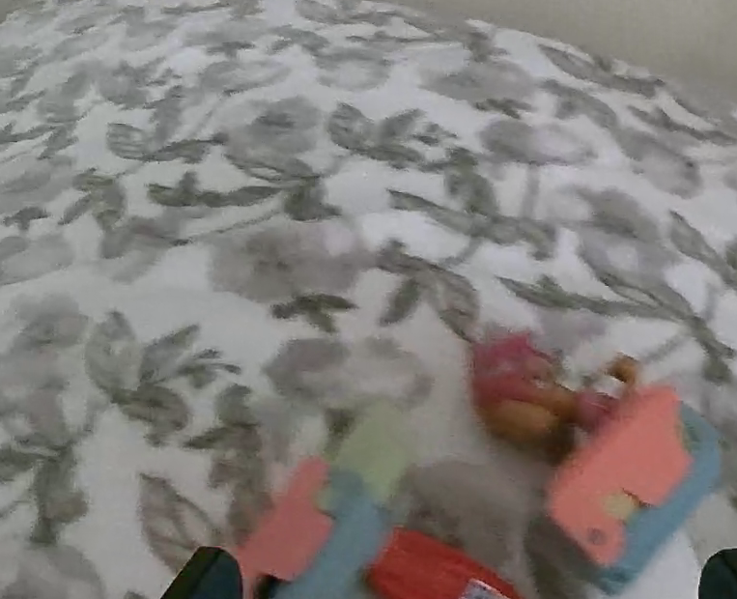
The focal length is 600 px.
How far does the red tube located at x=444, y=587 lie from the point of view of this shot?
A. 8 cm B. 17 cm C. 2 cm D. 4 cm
B.
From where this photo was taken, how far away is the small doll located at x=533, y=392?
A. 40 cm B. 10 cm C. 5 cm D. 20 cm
D.
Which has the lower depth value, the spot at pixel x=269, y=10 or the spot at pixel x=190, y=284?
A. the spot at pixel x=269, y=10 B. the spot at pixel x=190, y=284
B.
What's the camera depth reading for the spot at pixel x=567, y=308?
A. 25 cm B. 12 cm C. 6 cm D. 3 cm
A.
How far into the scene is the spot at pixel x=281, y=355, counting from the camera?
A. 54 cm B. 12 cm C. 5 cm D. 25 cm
D.
